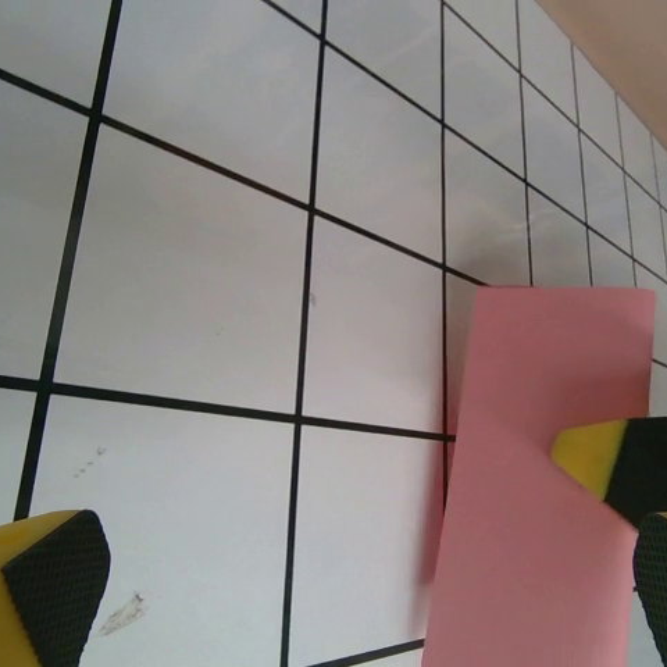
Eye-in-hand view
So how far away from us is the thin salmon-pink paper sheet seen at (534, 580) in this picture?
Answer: 0.244 meters.
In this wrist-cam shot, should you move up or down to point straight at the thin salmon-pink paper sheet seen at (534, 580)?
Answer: Down.
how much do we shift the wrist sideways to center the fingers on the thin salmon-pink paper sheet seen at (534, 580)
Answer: Right 0.075 meters.
